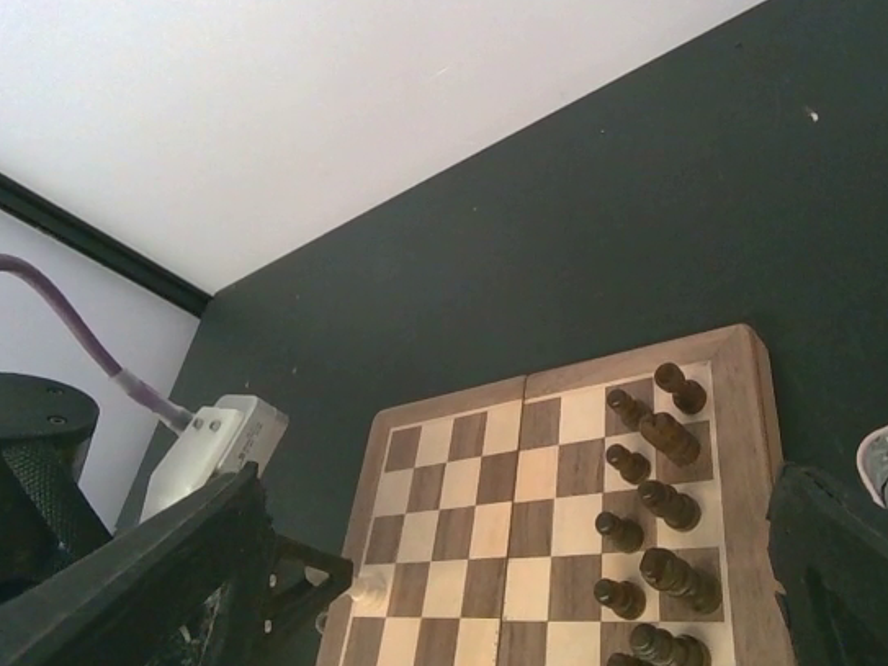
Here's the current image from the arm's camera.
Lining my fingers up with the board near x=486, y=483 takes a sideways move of 1.5 centimetres left.
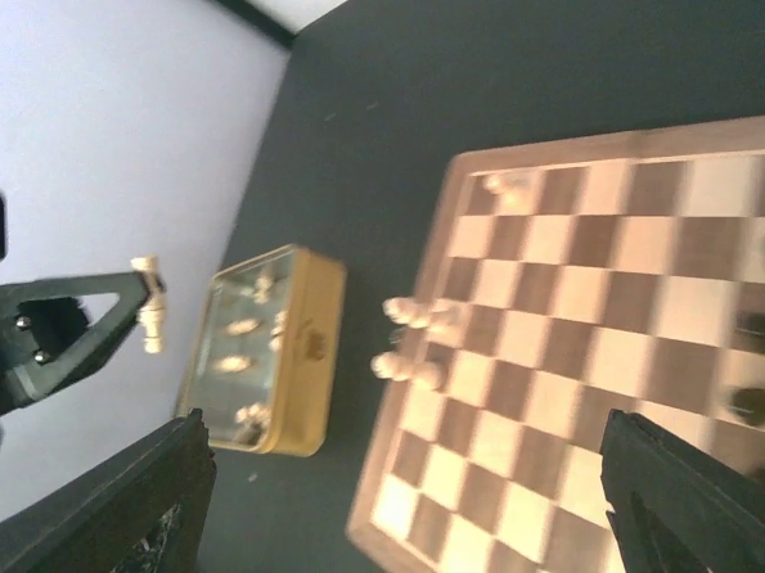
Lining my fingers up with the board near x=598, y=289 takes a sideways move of 10.4 centimetres right.
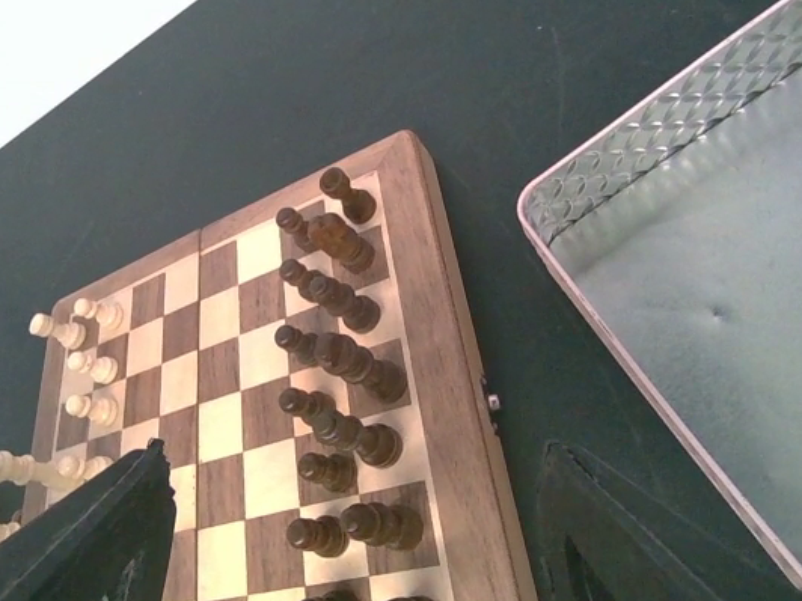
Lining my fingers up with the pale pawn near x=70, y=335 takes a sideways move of 18.0 centimetres left.
